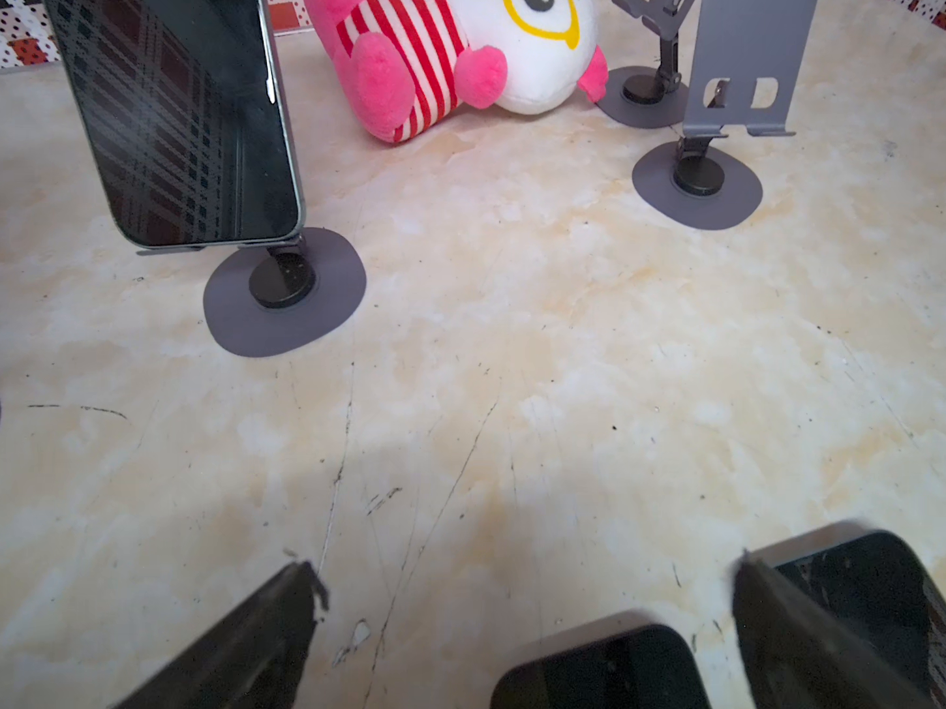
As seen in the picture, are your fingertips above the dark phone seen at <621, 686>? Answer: Yes.
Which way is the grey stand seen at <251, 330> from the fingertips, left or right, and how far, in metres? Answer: For the grey stand seen at <251, 330>: 0.14m to the left.
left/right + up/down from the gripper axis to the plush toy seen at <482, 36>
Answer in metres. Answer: The alignment correction needed for the plush toy seen at <482, 36> in the gripper frame is 0.02m to the left and 0.12m up.
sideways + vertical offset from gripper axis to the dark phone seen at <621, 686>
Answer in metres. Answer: In the gripper's frame, pointing the fingers straight at the dark phone seen at <621, 686> calls for a shift of 0.03m to the right and 0.08m down.
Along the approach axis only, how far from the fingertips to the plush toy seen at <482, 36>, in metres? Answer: Estimated 0.27m.
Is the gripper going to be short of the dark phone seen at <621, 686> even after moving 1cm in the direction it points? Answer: yes
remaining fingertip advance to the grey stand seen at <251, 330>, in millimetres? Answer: Close to 147mm.
